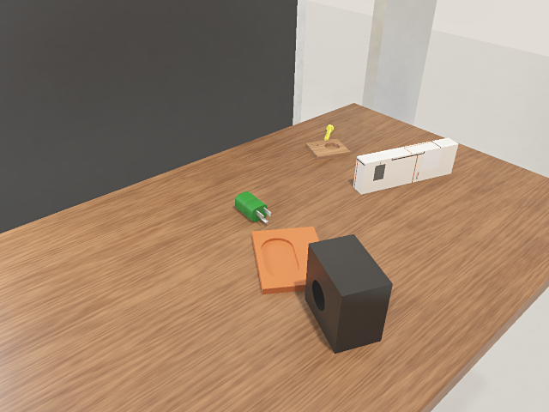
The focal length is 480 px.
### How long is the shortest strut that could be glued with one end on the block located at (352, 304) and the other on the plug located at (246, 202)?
14.8 centimetres

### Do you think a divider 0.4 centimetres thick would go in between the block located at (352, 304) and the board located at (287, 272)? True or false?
True

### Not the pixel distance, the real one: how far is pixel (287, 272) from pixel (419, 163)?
31.8 centimetres

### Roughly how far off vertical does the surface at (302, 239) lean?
90°

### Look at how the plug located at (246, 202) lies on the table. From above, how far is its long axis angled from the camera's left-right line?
53°

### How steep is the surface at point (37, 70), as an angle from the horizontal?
90°

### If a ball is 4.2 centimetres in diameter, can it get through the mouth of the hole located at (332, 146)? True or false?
False

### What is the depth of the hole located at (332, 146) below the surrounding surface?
0.7 centimetres

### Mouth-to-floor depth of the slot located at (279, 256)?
0.4 centimetres

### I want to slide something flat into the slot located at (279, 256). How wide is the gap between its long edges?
4.3 centimetres

